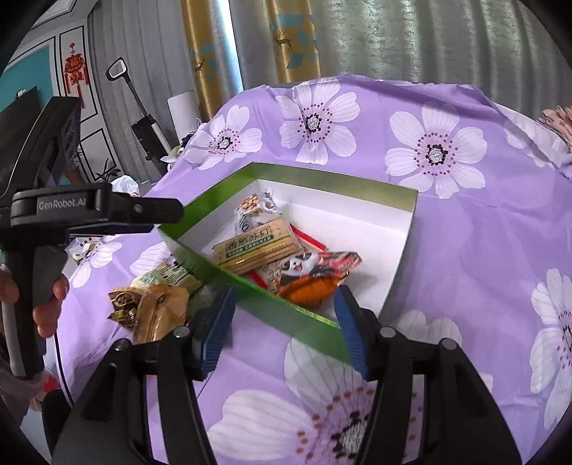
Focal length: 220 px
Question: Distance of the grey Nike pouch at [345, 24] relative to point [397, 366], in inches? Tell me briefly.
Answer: This photo doesn't show any grey Nike pouch.

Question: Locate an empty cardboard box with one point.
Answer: I can't spot any empty cardboard box.

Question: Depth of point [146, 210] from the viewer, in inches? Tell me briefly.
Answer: The distance between the lens and point [146, 210] is 4.6 in.

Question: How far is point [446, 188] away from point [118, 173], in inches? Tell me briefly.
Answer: The 3D distance between point [446, 188] and point [118, 173] comes to 103.8 in.

